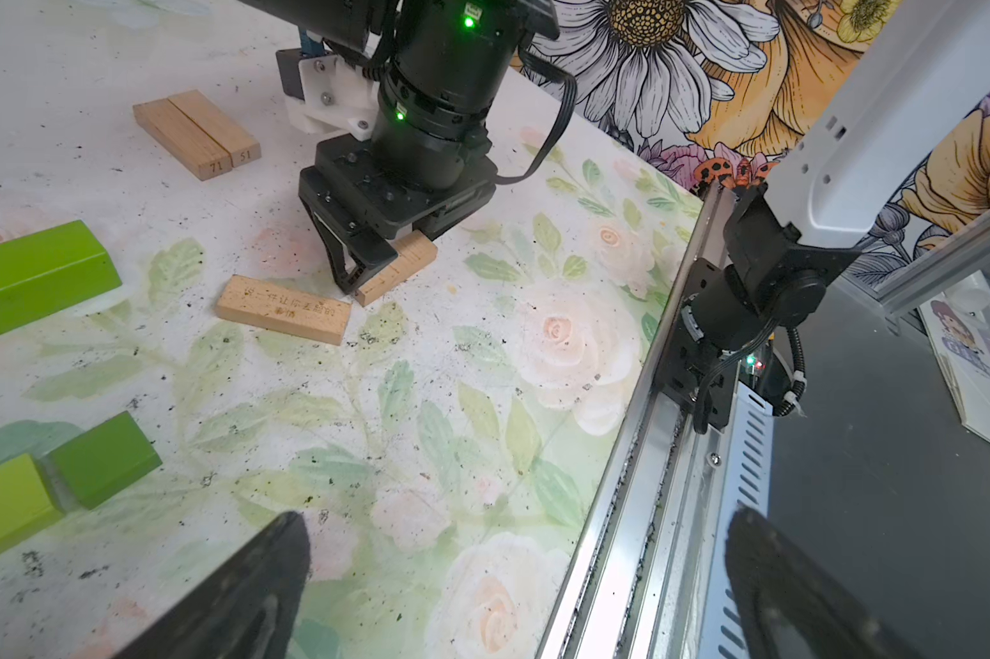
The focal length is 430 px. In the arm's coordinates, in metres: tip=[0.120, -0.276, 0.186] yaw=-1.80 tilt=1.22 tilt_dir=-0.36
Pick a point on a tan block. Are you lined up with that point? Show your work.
Tan block: pixel (261, 304)
Going straight down, the gripper lands at: (398, 635)
Error right in the picture ≈ -0.117 m
Error up in the picture ≈ 0.154 m
Picture right, in the arm's axes = (cos(yaw), sin(yaw)) = (cos(-1.80), sin(-1.80)) = (-0.227, -0.974)
Picture up, in the arm's axes = (-sin(yaw), cos(yaw)) = (0.974, -0.227)
Move = error right × picture right + error up × picture up = -0.117 × (-0.227, -0.974) + 0.154 × (0.974, -0.227) = (0.177, 0.079) m
Goal = tip + move = (0.120, -0.276) + (0.177, 0.079) = (0.297, -0.197) m
Length of the move = √(0.177² + 0.079²) = 0.194 m
Lined up (within 0.02 m)? 0.194 ≥ 0.02, so no
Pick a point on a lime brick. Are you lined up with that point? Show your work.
Lime brick: pixel (9, 283)
Going straight down, the gripper lands at: (398, 635)
Error right in the picture ≈ -0.222 m
Error up in the picture ≈ 0.126 m
Picture right, in the arm's axes = (cos(yaw), sin(yaw)) = (cos(-1.80), sin(-1.80)) = (-0.227, -0.974)
Picture up, in the arm's axes = (-sin(yaw), cos(yaw)) = (0.974, -0.227)
Move = error right × picture right + error up × picture up = -0.222 × (-0.227, -0.974) + 0.126 × (0.974, -0.227) = (0.173, 0.188) m
Goal = tip + move = (0.120, -0.276) + (0.173, 0.188) = (0.293, -0.088) m
Length of the move = √(0.173² + 0.188²) = 0.255 m
Lined up (within 0.02 m)? 0.255 ≥ 0.02, so no
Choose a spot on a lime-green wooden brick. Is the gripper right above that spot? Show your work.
Lime-green wooden brick: pixel (107, 456)
Going straight down, the gripper lands at: (398, 635)
Error right in the picture ≈ -0.149 m
Error up in the picture ≈ 0.060 m
Picture right, in the arm's axes = (cos(yaw), sin(yaw)) = (cos(-1.80), sin(-1.80)) = (-0.227, -0.974)
Picture up, in the arm's axes = (-sin(yaw), cos(yaw)) = (0.974, -0.227)
Move = error right × picture right + error up × picture up = -0.149 × (-0.227, -0.974) + 0.060 × (0.974, -0.227) = (0.092, 0.132) m
Goal = tip + move = (0.120, -0.276) + (0.092, 0.132) = (0.212, -0.144) m
Length of the move = √(0.092² + 0.132²) = 0.161 m
Lined up (within 0.02 m)? 0.161 ≥ 0.02, so no
